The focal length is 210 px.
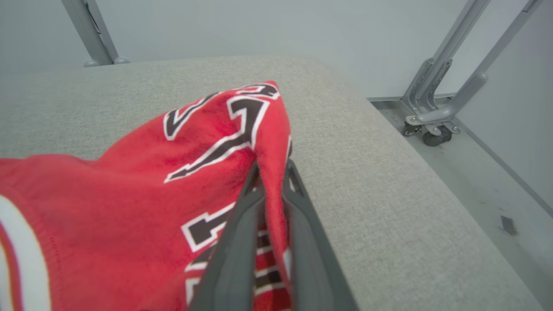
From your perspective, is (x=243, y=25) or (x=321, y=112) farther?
(x=243, y=25)

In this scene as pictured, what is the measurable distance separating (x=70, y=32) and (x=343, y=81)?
610 mm

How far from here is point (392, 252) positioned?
14.9 centimetres

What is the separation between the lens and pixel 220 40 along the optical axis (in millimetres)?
558

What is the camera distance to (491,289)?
0.135 m

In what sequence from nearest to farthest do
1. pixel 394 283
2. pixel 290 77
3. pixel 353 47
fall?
pixel 394 283 < pixel 290 77 < pixel 353 47

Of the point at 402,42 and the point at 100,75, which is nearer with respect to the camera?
the point at 100,75

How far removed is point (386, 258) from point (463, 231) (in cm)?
7.7

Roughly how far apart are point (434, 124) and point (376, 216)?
0.794 m

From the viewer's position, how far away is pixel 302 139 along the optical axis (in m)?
0.207

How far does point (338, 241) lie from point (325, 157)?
0.077 metres

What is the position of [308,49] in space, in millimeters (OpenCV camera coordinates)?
(96, -309, 628)

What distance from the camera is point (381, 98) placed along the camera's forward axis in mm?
849

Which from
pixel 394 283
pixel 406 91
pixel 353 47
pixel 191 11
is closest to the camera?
pixel 394 283

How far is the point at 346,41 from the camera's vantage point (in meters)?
0.634

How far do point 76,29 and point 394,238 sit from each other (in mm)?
706

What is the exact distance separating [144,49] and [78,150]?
1.567 ft

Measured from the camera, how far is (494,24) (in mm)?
647

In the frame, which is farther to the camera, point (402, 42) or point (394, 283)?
point (402, 42)

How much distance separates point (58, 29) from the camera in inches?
17.37

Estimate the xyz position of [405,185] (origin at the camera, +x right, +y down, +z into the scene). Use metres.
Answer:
(0.116, 0.030, 0.188)

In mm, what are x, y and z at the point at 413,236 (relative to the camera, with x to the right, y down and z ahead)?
(104, 63, 158)

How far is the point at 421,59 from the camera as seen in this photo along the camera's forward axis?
29.61 inches
